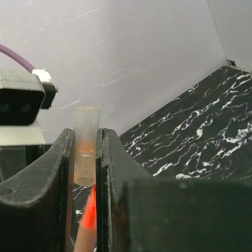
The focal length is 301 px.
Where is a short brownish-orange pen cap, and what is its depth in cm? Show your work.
Pixel: (85, 144)
Opposite edges: (86, 186), (87, 106)
Size in the image = sqrt((87 - 86)^2 + (186 - 106)^2) = 80 px
True size: about 3.9 cm
Depth = focal length * true size / size in the image = 301 * 3.9 / 80 = 14.7 cm
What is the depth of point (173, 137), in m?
0.715
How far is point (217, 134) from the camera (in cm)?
65.5
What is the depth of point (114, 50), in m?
0.784
